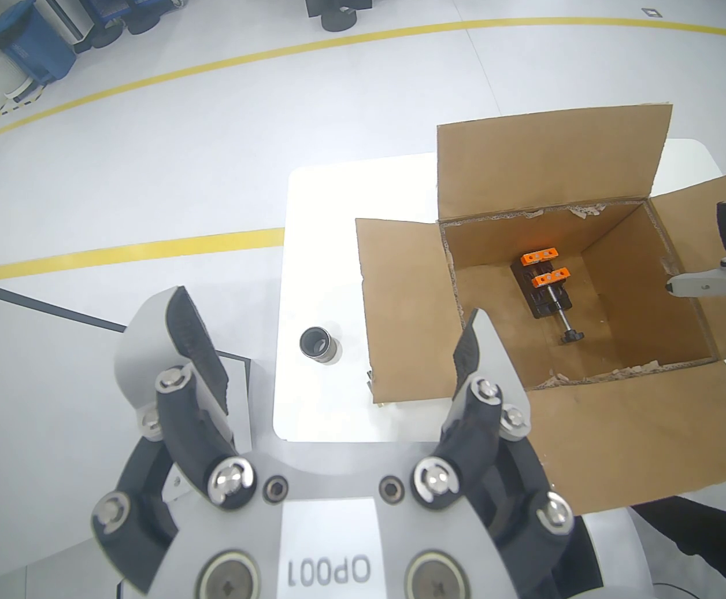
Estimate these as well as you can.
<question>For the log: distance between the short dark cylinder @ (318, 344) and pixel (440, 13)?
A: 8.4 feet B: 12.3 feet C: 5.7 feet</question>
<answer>A: 8.4 feet</answer>
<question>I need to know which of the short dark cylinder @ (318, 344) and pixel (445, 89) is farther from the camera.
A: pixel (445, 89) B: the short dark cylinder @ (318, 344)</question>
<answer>A: pixel (445, 89)</answer>
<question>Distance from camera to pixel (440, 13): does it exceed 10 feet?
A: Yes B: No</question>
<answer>B: No</answer>
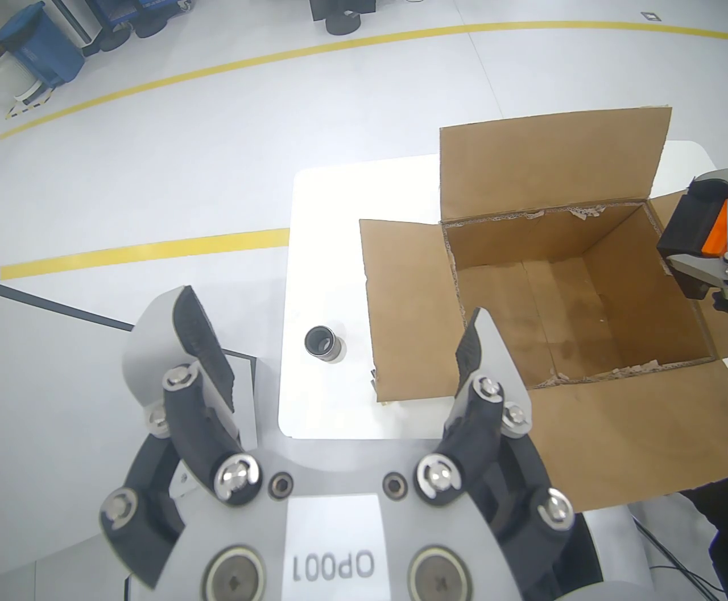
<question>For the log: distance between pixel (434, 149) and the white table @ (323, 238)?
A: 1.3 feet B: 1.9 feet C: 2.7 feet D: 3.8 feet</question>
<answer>D: 3.8 feet</answer>
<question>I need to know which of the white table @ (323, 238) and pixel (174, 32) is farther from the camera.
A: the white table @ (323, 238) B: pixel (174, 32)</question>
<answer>B: pixel (174, 32)</answer>
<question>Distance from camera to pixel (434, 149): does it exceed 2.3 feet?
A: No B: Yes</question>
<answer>B: Yes</answer>
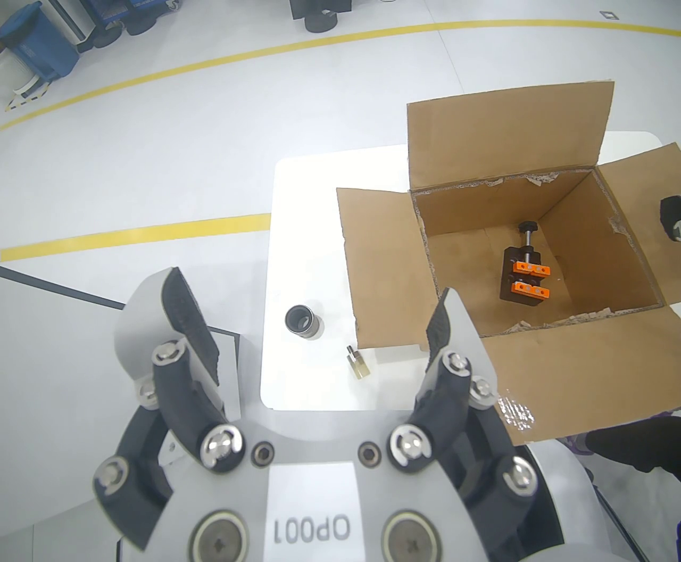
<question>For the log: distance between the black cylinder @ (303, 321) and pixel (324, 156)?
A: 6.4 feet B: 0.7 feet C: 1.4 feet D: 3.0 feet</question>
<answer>C: 1.4 feet</answer>
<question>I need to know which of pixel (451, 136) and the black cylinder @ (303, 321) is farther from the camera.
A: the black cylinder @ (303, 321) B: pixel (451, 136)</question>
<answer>A: the black cylinder @ (303, 321)</answer>
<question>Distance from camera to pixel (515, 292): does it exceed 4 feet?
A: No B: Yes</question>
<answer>A: No</answer>
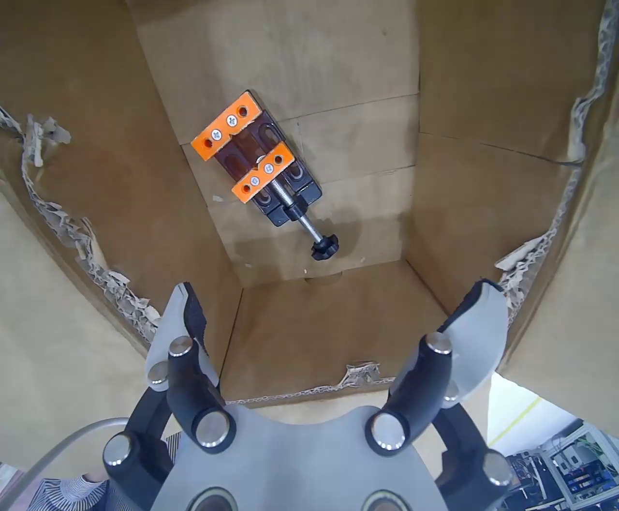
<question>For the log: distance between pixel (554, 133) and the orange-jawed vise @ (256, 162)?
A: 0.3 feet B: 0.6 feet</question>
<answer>B: 0.6 feet</answer>
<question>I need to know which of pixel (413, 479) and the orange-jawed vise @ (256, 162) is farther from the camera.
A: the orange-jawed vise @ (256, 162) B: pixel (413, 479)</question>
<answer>A: the orange-jawed vise @ (256, 162)</answer>
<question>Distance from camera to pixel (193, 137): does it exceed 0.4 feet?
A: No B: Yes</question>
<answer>B: Yes</answer>
